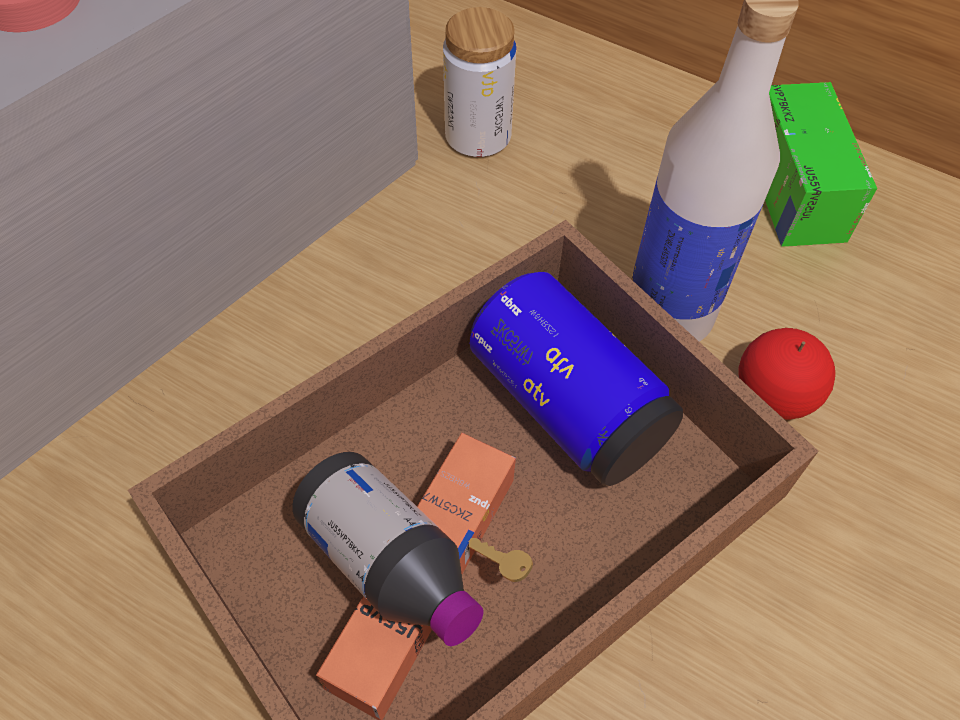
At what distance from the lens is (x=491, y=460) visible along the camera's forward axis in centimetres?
64.2

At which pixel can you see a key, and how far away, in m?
[505,561], 0.589 m

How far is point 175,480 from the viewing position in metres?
0.599

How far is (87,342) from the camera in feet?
2.166

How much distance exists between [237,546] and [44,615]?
5.31 inches

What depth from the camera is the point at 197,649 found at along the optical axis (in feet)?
2.005

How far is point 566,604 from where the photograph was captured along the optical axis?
2.061 feet

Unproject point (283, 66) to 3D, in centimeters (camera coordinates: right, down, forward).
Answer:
(-14.0, -20.9, 64.6)

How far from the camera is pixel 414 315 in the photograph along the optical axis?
669 millimetres

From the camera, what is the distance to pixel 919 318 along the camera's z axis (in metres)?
0.767

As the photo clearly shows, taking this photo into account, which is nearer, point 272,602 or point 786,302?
point 272,602

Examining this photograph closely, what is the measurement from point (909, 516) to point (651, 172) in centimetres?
37.8

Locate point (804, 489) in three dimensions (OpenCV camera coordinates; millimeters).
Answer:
(243, 97, 681)

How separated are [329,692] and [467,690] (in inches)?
3.56

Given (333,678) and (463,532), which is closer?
(333,678)

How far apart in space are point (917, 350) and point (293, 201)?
52.9 cm

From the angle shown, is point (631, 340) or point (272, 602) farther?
point (631, 340)

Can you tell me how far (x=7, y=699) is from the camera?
1.943 ft
